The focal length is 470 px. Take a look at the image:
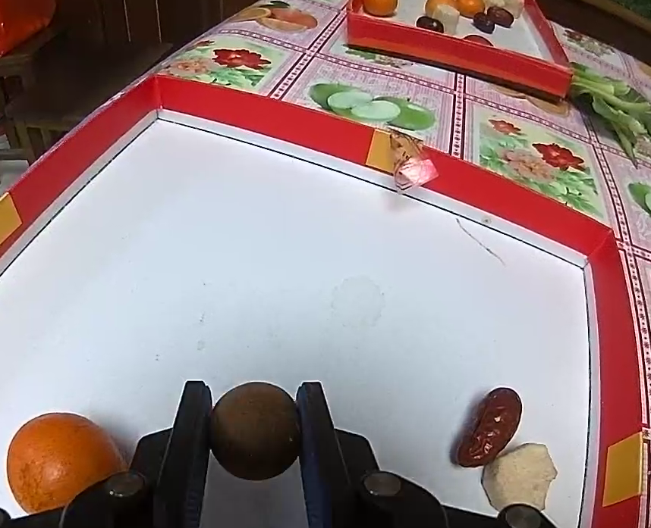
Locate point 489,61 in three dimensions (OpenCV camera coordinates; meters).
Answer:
(0.141, -0.166, 0.349)

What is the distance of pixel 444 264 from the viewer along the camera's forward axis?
20.9 cm

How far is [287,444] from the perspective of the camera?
10.7 centimetres

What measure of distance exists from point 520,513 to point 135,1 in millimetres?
1482

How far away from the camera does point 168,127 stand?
0.805ft

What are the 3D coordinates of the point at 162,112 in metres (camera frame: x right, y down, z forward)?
(-0.091, -0.088, 0.246)

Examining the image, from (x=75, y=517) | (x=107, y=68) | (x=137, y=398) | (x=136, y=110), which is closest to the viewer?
(x=75, y=517)

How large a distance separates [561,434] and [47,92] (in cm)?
116.0

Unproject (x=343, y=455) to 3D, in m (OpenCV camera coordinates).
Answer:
(0.005, 0.040, 0.091)

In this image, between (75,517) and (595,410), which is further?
(595,410)

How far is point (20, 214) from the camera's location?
16.9cm

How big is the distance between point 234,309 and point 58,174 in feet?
0.34

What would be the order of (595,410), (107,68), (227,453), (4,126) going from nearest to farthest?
(227,453), (595,410), (107,68), (4,126)

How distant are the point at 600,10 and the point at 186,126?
4.105 ft

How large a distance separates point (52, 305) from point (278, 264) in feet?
0.31

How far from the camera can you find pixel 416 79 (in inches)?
13.63

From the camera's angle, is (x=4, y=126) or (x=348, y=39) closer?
(x=348, y=39)

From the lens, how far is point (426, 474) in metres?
0.14

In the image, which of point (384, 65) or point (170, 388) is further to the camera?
point (384, 65)

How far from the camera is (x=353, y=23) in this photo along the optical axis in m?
0.35

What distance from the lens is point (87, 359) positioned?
0.15m

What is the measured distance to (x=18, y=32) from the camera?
3.183 ft

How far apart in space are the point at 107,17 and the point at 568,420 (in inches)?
57.79
